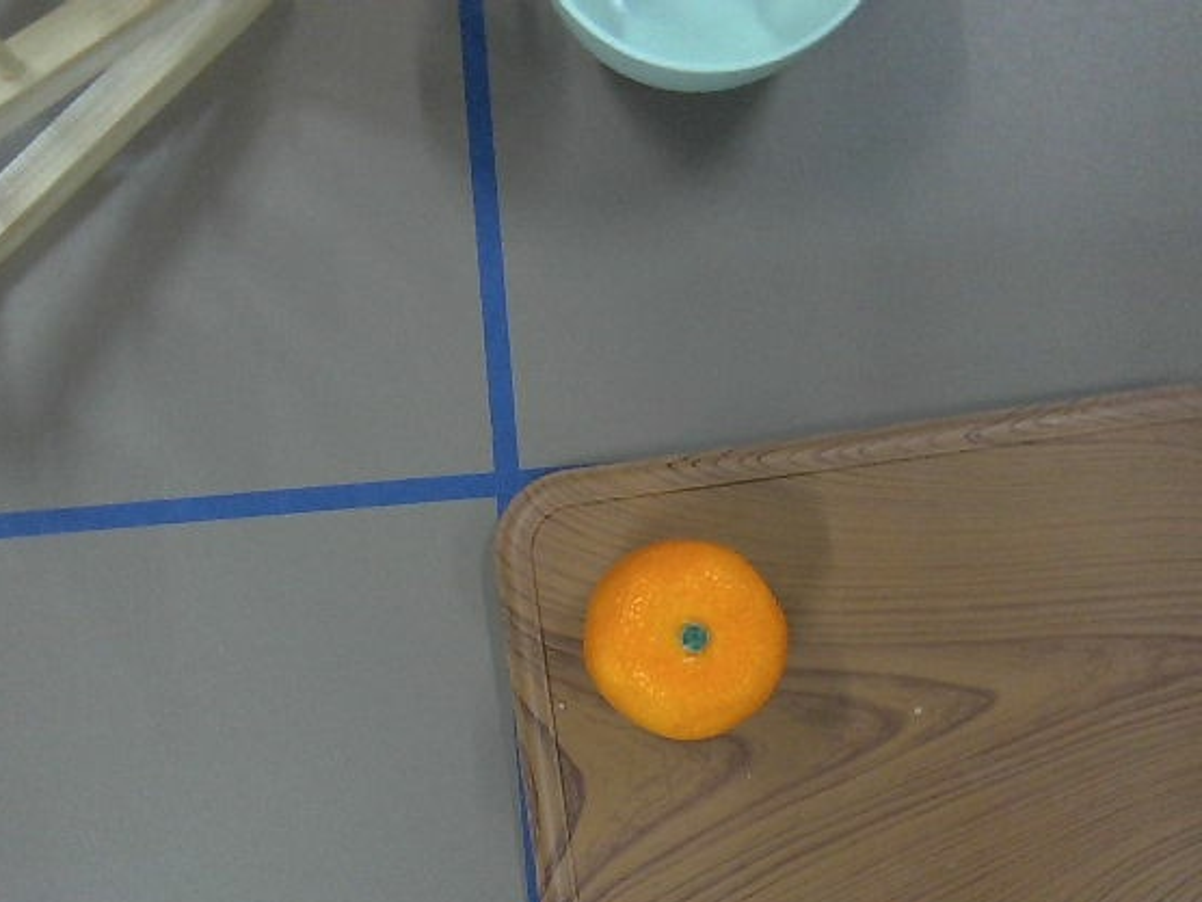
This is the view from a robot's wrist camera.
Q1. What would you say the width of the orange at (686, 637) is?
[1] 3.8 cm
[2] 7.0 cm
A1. 2

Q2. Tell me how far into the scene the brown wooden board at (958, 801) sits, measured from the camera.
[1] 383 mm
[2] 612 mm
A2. 1

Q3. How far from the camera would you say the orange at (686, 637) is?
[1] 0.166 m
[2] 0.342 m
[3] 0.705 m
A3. 2

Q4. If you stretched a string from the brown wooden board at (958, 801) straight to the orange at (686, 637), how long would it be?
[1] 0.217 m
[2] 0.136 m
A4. 2

